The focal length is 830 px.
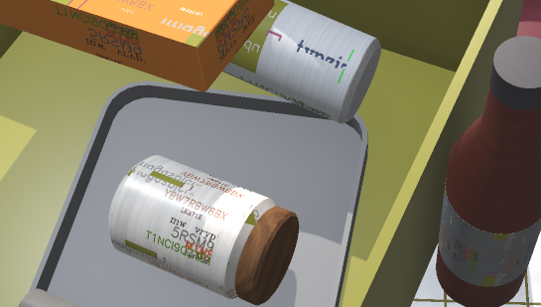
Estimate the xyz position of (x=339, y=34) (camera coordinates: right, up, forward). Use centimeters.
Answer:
(4.8, 8.2, 57.4)

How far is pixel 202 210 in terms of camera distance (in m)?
0.530

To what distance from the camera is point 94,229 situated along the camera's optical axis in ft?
2.011

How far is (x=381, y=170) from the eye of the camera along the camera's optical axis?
2.011 ft

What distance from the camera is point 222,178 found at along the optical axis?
24.50 inches

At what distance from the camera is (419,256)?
514 mm

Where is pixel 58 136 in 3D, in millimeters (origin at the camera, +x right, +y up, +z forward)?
(-165, 13, 664)

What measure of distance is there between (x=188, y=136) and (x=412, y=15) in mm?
194

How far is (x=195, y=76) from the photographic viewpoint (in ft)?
1.694

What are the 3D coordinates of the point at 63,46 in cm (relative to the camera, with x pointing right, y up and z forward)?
(-17.3, 9.0, 71.3)

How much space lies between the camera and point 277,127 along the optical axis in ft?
2.101

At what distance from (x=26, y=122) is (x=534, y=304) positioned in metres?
0.410

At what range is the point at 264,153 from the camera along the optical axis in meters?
0.629

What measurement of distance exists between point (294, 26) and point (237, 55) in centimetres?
4.5

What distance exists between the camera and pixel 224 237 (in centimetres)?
52.0
